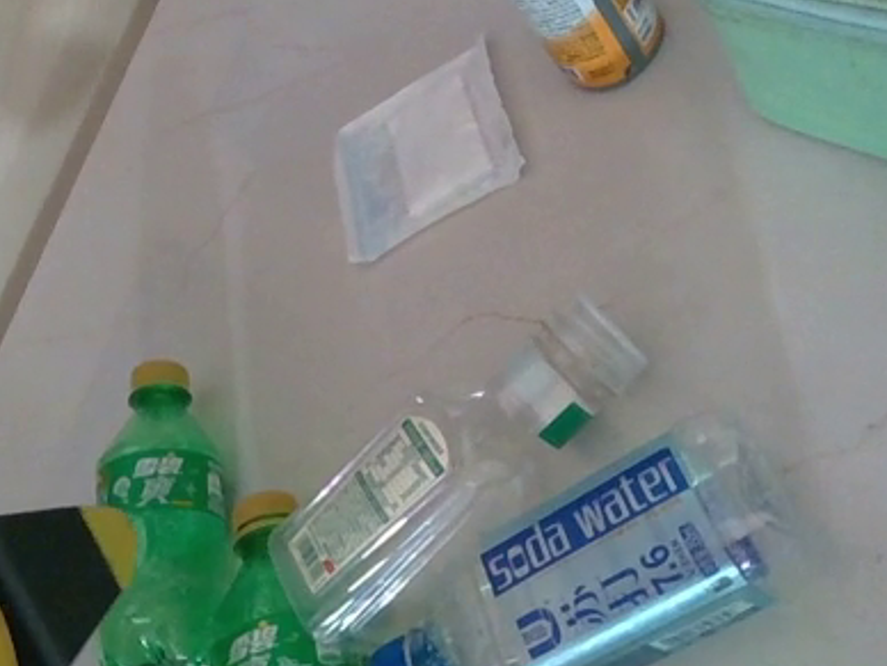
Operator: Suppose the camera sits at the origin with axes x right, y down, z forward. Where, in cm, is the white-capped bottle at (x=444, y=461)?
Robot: 0.0, 4.7, 32.5
